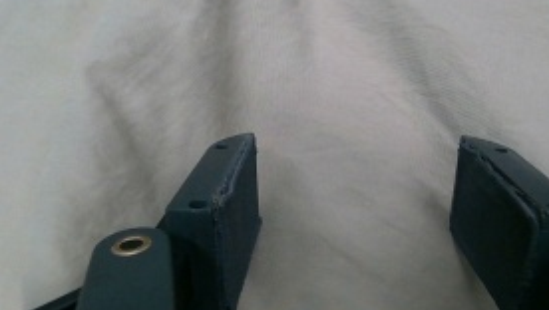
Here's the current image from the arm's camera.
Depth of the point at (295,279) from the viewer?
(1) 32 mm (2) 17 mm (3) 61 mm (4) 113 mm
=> (4)
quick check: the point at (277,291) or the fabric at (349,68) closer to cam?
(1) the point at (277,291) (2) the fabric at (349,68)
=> (1)
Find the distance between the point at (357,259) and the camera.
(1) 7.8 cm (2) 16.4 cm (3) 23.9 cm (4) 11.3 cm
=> (4)
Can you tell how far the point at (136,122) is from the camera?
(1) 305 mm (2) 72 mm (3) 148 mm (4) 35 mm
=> (3)
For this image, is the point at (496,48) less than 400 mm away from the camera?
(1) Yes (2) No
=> (1)
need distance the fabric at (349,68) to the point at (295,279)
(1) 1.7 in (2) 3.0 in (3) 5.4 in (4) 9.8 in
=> (2)
